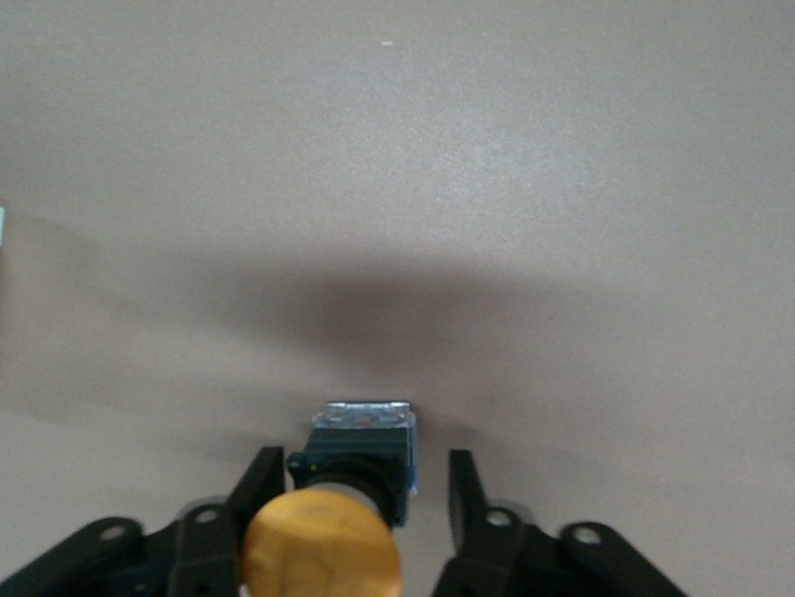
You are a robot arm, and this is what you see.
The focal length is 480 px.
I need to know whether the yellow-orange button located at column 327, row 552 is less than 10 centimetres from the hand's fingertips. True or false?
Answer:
True
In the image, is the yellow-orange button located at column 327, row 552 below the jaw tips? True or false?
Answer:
True
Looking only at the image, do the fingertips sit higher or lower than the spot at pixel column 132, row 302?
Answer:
Lower
